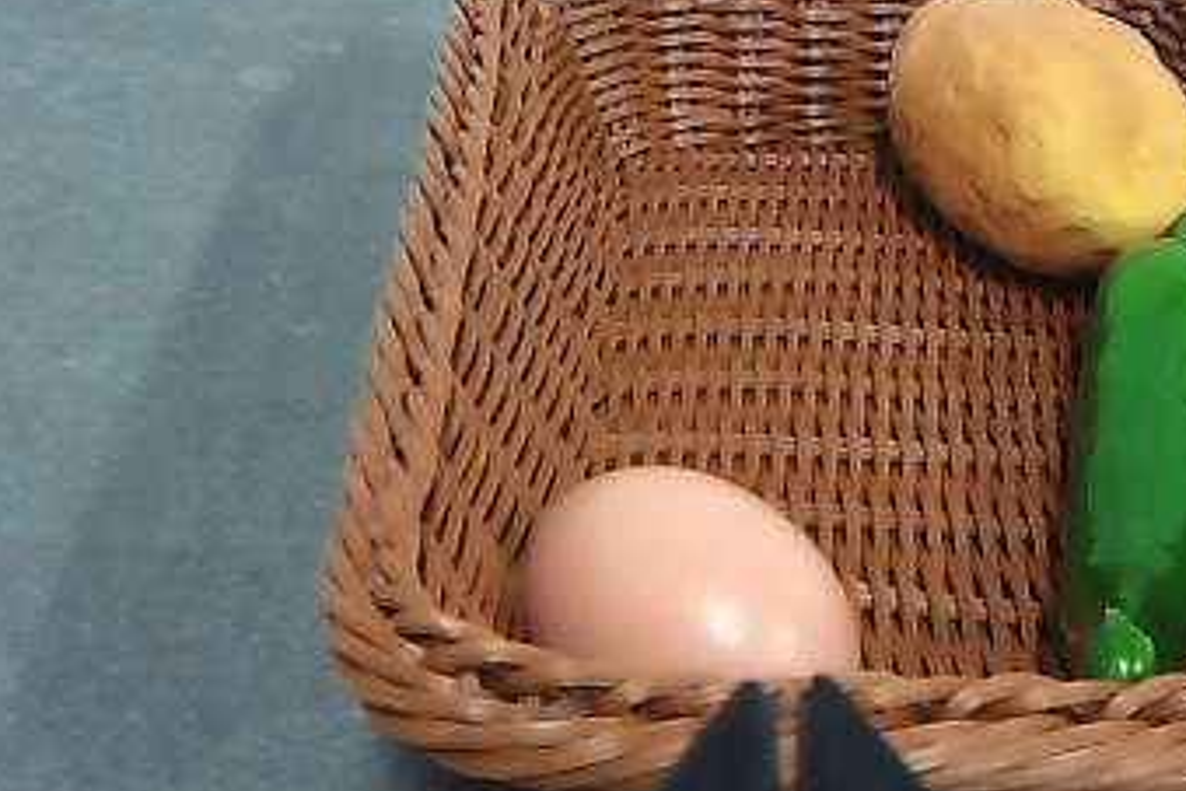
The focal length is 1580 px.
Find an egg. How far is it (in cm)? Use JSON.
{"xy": [683, 575], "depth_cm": 23.8}
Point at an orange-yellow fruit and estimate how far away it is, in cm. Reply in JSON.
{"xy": [1044, 124], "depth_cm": 36.0}
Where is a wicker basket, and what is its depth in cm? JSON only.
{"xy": [449, 379], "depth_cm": 25.0}
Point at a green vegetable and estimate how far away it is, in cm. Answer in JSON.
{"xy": [1149, 449], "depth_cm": 29.7}
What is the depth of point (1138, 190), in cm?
35.8
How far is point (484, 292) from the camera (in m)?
0.284
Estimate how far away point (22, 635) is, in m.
0.278
